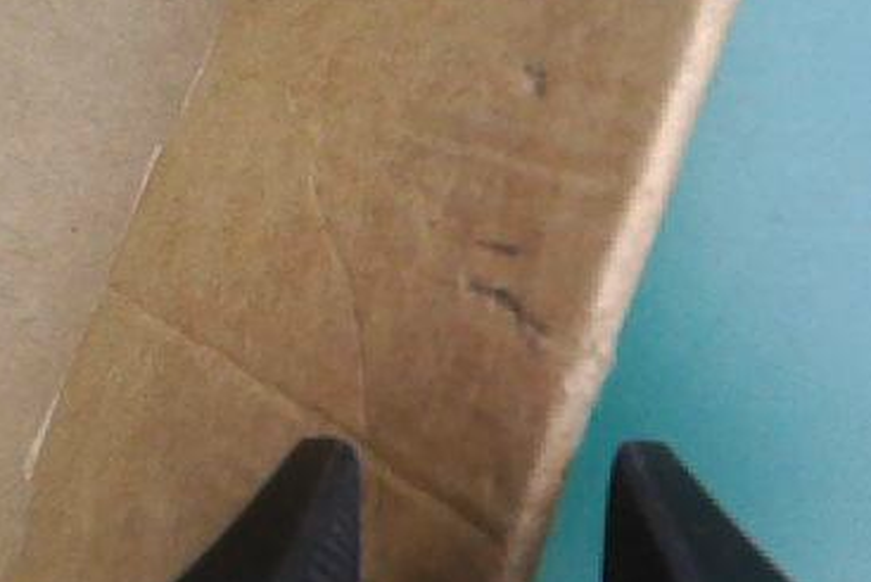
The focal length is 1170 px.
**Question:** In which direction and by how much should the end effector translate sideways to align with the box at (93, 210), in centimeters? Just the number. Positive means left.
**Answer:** 7.4

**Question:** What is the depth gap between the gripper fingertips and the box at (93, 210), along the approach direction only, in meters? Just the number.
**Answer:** 0.109

